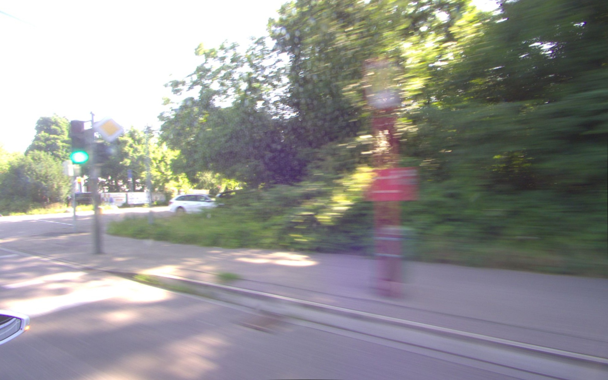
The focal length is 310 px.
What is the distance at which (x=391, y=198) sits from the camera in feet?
13.7

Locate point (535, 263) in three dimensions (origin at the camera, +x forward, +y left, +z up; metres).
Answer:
(5.43, -4.04, -1.14)

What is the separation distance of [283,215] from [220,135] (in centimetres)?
905

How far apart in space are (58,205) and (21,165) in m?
4.14

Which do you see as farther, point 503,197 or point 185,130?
point 185,130

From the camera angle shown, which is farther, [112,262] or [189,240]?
[189,240]

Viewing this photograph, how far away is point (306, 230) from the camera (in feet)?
27.2

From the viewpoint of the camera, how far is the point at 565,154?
6806mm

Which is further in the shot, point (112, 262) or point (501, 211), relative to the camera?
point (112, 262)

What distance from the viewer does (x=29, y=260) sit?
303 inches

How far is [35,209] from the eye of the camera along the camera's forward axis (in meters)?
26.1

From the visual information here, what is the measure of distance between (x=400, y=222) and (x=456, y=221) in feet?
4.49

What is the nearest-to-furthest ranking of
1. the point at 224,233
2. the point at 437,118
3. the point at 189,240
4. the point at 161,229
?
the point at 437,118 < the point at 224,233 < the point at 189,240 < the point at 161,229

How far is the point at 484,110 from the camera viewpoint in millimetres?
5709

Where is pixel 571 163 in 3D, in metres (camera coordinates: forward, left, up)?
(6.03, -5.17, 0.61)

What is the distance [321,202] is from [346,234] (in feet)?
4.37

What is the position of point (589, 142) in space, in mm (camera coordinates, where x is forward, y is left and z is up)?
(7494, -6876, 1248)

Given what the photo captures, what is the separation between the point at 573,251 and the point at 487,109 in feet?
9.20

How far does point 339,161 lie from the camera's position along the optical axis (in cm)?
1121

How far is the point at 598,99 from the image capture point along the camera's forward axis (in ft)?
19.8

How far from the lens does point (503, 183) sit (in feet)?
27.8

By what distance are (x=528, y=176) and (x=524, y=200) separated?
1.79 meters

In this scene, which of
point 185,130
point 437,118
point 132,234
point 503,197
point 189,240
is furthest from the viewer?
point 185,130
